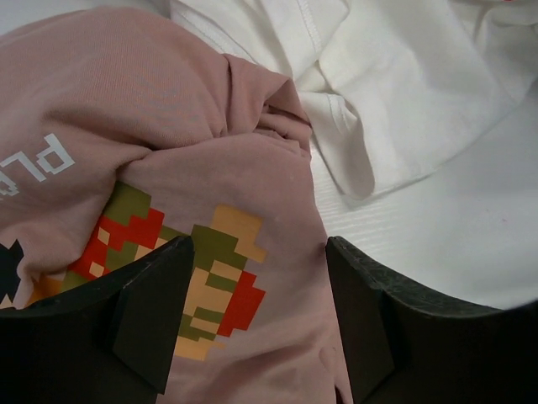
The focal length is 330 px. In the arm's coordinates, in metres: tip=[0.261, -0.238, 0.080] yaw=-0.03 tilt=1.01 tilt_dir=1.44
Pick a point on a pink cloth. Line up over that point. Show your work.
Pink cloth: pixel (143, 138)
Spot straight below the gripper: (257, 242)
Error right in the picture: about -0.049 m
Error up in the picture: about 0.045 m
Picture right, in the arm's axes = (cos(yaw), sin(yaw)) = (cos(-0.03), sin(-0.03)) = (1.000, -0.030)
Picture up, in the arm's axes = (-sin(yaw), cos(yaw)) = (0.030, 1.000)
Move = error right * picture right + error up * picture up = -0.049 * (1.000, -0.030) + 0.045 * (0.030, 1.000) = (-0.048, 0.046) m
Goal = tip + move = (0.261, -0.238) + (-0.048, 0.046) = (0.213, -0.192) m
Length of the move = sqrt((-0.048)^2 + 0.046^2) = 0.066 m
Lined up before the move (within 0.02 m)? 0.066 >= 0.02, so no
